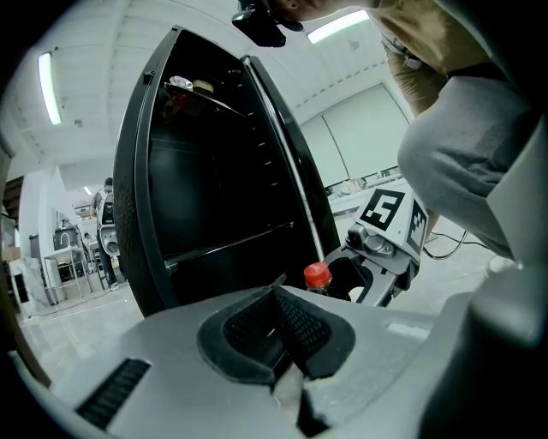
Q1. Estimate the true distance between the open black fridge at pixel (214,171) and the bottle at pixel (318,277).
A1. 20.9 inches

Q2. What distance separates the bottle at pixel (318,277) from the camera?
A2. 4.9 inches

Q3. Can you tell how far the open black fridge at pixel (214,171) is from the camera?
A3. 19.1 inches

